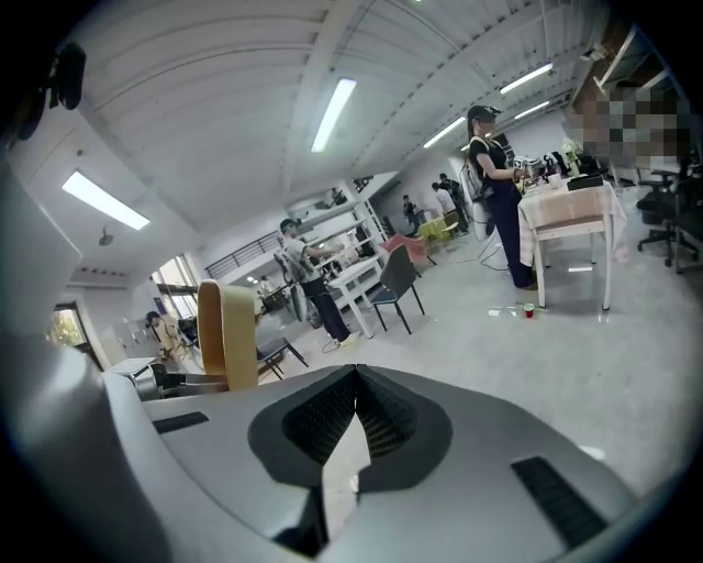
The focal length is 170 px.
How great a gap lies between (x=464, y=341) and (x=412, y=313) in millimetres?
759

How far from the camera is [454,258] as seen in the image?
8.508 ft

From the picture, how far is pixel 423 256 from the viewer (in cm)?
272.9

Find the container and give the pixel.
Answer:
(224, 335)

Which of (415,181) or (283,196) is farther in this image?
(415,181)

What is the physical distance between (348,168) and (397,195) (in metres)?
1.58

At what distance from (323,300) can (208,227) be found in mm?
2851

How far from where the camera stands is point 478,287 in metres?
1.53

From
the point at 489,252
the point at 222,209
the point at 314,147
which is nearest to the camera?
the point at 314,147

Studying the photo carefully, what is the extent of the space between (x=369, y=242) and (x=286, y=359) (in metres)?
2.93

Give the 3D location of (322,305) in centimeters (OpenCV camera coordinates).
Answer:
(-38.8, 23.1, 187.3)

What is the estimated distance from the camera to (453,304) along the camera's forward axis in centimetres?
155.0

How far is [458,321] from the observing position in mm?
1282

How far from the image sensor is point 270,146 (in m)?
1.78

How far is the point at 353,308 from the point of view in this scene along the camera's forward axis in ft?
5.69

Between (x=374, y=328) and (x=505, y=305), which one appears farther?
(x=374, y=328)

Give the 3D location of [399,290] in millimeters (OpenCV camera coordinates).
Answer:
(361, 50, 1384)

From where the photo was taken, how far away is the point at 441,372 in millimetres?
950
